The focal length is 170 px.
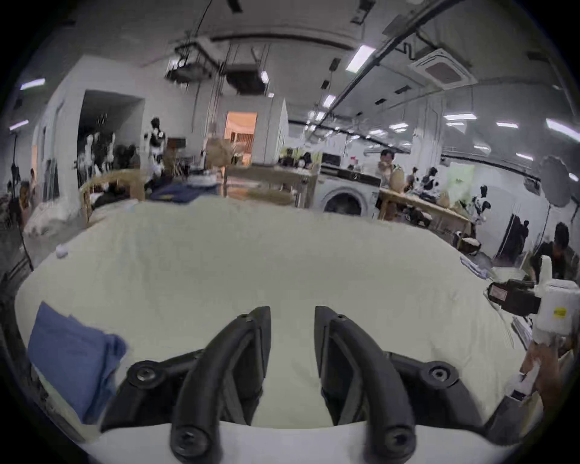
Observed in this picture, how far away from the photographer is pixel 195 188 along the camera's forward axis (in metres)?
3.324

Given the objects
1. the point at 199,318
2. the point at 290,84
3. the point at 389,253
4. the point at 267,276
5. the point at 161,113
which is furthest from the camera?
the point at 290,84

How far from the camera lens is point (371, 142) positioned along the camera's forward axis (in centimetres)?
639.3

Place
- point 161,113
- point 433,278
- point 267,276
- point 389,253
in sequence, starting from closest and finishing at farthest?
point 267,276 < point 433,278 < point 389,253 < point 161,113

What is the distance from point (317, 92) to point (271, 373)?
25.540 ft

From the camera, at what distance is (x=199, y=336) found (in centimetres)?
21.4

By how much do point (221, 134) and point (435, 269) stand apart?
673.4 cm

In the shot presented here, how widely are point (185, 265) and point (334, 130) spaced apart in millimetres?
7807

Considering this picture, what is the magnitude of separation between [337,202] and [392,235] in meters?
0.716

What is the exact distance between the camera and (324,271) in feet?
1.446

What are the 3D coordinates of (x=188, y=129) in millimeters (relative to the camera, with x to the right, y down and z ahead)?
(-3407, -3474, 4455)

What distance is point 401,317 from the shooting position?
30.2 centimetres

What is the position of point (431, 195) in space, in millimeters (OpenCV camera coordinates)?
(1994, -522, 1870)

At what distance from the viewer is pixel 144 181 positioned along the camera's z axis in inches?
96.53

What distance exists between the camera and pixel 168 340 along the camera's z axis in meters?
0.188

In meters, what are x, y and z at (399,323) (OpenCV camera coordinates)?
(0.234, 0.194, 0.287)

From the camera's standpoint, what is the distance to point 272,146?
554.8 cm

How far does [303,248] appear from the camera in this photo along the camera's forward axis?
54.1 centimetres

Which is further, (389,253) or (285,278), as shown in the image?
(389,253)

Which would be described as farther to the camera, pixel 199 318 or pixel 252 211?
pixel 252 211

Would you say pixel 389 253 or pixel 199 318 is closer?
pixel 199 318

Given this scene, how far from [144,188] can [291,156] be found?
2.885 meters

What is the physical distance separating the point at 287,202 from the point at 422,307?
1.441 meters
